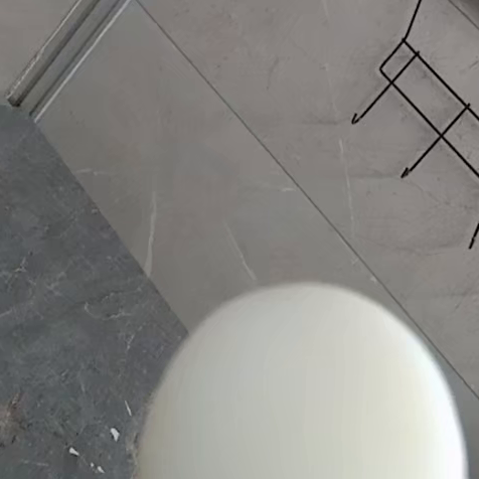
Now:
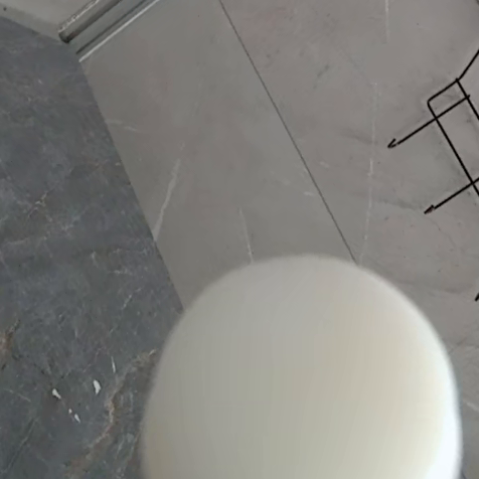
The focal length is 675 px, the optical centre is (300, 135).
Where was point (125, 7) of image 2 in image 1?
[67, 56]
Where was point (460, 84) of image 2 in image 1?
[407, 43]
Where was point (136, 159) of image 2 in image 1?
[113, 201]
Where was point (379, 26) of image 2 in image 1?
[317, 8]
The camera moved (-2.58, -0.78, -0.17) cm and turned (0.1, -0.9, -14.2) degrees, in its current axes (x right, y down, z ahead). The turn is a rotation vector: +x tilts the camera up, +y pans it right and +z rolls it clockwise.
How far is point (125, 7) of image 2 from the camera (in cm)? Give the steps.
Match in image 1: (67, 56)
Lens distortion: small, but non-square pixels can throw off triangulation
Depth ≈ 85.2 cm
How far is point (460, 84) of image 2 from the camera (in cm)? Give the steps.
Match in image 1: (407, 43)
Lens distortion: small, but non-square pixels can throw off triangulation
Depth ≈ 72.6 cm
